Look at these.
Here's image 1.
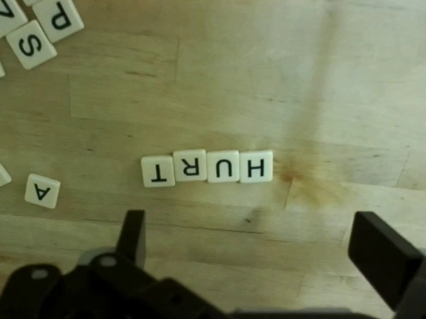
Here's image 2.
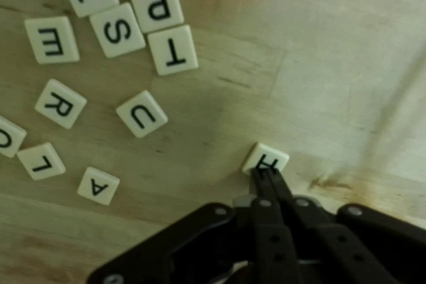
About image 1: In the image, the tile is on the left.
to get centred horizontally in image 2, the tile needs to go right.
